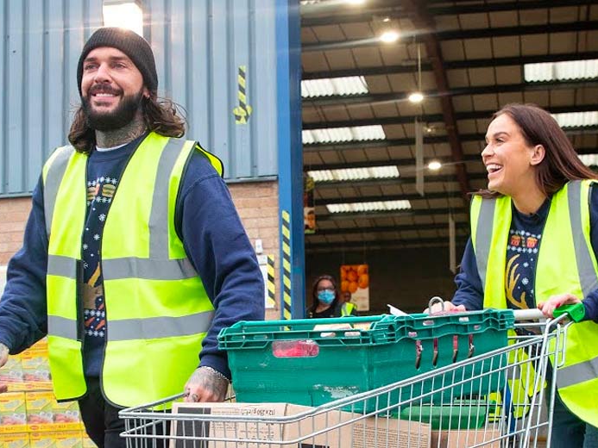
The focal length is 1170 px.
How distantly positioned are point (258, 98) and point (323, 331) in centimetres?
723

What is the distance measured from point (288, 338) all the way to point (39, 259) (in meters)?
1.25

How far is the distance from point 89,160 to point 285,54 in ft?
20.7

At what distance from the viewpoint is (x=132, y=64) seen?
3.82 meters

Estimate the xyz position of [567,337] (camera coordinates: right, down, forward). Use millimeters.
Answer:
(857, 362, 3761)

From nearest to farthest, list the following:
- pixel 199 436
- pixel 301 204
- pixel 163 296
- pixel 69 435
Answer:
pixel 199 436 < pixel 163 296 < pixel 69 435 < pixel 301 204

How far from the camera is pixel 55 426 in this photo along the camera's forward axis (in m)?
8.07

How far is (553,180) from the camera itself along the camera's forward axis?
13.1 ft

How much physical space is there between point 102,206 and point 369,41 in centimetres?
1860

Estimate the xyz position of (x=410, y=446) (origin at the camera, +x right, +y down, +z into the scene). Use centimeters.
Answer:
(28, 56, 295)

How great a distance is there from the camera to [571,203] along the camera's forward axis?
390 centimetres

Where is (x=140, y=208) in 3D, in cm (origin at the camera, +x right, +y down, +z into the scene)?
(-50, -5, 367)

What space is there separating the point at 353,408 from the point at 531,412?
1.86 ft

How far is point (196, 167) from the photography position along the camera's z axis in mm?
3727

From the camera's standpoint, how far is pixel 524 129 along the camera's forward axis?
3.99 metres

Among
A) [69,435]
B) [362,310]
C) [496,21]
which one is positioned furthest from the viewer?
[362,310]

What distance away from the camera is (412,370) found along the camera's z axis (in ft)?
9.96

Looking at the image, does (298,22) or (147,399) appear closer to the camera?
(147,399)

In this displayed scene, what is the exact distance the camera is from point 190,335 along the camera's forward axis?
360cm

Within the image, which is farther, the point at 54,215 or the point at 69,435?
the point at 69,435

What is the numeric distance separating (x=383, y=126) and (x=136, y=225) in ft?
80.5

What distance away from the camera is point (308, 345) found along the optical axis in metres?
3.00
